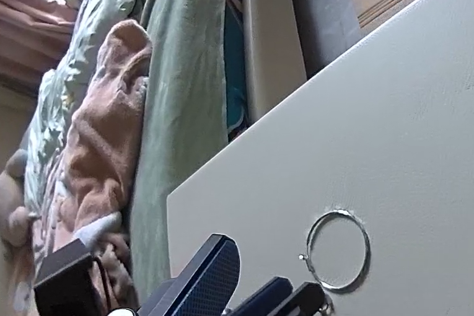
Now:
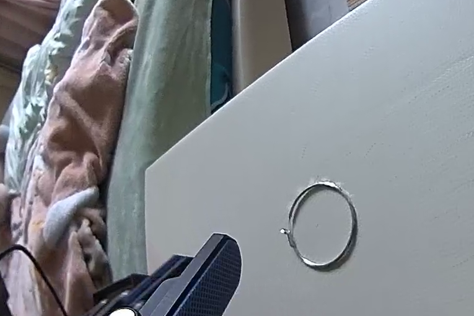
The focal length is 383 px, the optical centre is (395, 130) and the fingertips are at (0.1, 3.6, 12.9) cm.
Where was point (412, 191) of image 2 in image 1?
[420, 217]
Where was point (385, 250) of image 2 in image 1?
[399, 272]
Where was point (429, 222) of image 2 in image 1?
[437, 245]
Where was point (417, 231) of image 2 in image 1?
[427, 254]
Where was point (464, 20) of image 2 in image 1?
[465, 49]
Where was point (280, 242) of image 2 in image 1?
[300, 266]
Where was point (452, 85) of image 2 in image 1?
[456, 113]
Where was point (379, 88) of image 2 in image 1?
[387, 117]
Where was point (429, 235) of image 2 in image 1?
[437, 258]
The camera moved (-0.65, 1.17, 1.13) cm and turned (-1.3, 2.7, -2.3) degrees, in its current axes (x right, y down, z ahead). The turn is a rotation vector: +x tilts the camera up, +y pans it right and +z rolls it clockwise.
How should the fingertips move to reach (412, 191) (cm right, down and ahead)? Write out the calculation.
Same point in image 1: (420, 217)
Lens distortion: too large to triangulate
Depth by eye ≈ 19.6 cm
Right of the camera = (x − centre x) × depth / focal length = (412 − 395) × 19.6 / 383 = 0.9 cm
Down from the camera = (y − centre y) × depth / focal length = (191 − 130) × 19.6 / 383 = 3.1 cm
Offset = (right, down, depth) − fingertips = (0.9, 3.1, 19.6) − (0.1, 3.6, 12.9) = (0.8, -0.5, 6.7) cm
If I closed now, would that point be between the fingertips? no
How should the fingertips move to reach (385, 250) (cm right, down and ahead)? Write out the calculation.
Same point in image 1: (399, 272)
Lens distortion: too large to triangulate
Depth by eye ≈ 19.3 cm
Right of the camera ≈ -0.5 cm
Down from the camera ≈ 6.3 cm
Offset = (right, down, depth) − fingertips = (-0.5, 6.3, 19.3) − (0.1, 3.6, 12.9) = (-0.6, 2.7, 6.4) cm
If I closed now, would that point be between the fingertips? no
